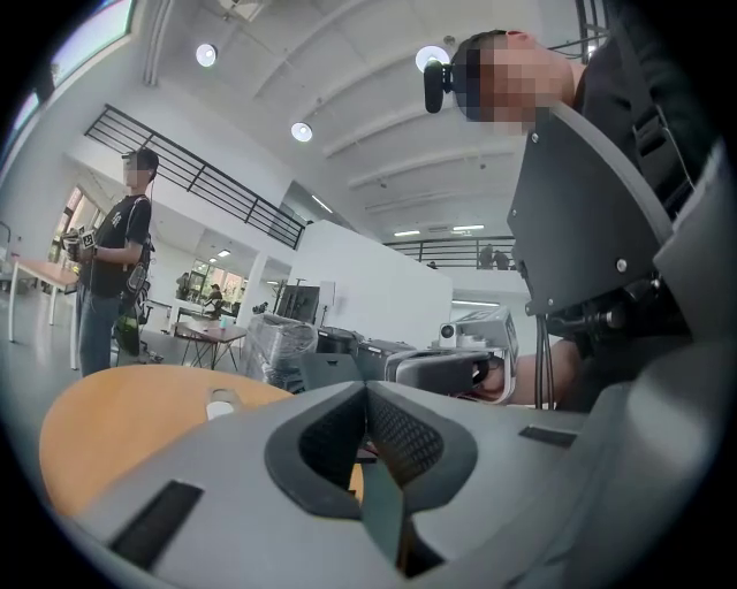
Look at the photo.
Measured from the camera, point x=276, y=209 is 5.5 meters away.
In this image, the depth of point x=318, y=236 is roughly 5.7 meters.
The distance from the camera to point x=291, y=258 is 6.0 meters.
